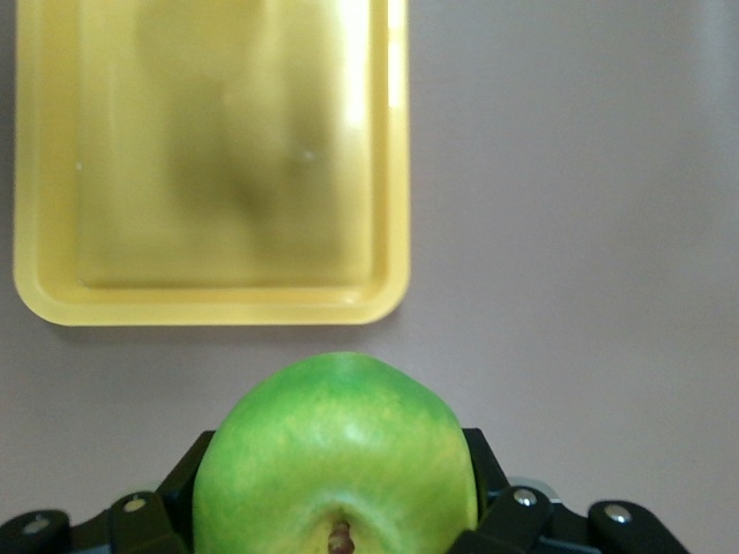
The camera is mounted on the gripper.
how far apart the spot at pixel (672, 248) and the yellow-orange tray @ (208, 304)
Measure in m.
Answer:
0.351 metres.
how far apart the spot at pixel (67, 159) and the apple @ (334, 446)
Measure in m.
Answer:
0.317 metres.
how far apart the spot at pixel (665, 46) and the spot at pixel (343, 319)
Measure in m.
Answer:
0.335 metres.
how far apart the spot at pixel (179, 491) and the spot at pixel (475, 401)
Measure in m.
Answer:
0.257 metres.
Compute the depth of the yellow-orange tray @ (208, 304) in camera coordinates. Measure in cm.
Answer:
29.8 centimetres.
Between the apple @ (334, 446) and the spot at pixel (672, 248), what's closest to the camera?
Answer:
The apple @ (334, 446).
